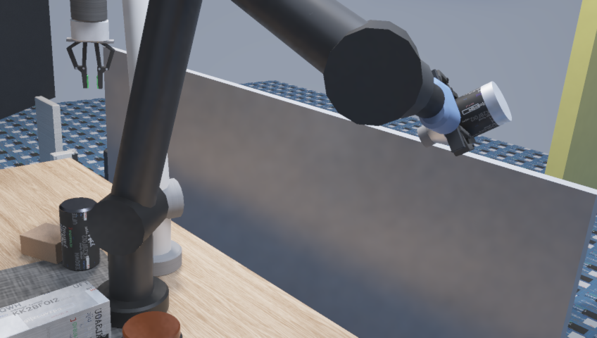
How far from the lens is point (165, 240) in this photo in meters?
1.066

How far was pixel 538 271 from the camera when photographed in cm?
81.0

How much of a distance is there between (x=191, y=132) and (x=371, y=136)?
0.552m

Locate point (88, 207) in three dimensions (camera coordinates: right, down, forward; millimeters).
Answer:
(-374, 68, 1034)

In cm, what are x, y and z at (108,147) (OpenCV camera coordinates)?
(-56.2, -6.4, 172.1)

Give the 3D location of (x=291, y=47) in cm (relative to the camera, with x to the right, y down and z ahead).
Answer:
(-0.7, -13.0, 62.1)

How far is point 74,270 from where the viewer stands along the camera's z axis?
105.8 cm

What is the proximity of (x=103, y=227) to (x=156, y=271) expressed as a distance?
0.721 ft

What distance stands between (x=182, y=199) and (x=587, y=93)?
4.936ft

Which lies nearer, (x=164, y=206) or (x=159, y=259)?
(x=164, y=206)

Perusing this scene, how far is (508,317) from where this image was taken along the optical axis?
857 mm

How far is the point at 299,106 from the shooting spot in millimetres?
1098

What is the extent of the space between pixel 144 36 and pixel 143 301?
16.23 inches

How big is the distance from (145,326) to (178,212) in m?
0.352

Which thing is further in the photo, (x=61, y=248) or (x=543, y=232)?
(x=61, y=248)

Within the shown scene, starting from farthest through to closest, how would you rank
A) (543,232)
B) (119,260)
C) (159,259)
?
(159,259) > (119,260) > (543,232)

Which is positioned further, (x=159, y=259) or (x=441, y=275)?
(x=159, y=259)

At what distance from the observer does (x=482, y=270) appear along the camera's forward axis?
874mm

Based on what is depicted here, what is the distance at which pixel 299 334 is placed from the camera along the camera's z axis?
3.031 feet

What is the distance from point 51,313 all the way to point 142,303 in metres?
0.143

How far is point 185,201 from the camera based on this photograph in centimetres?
146.0

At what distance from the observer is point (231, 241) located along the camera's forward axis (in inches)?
52.95

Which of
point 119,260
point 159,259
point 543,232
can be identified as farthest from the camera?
point 159,259
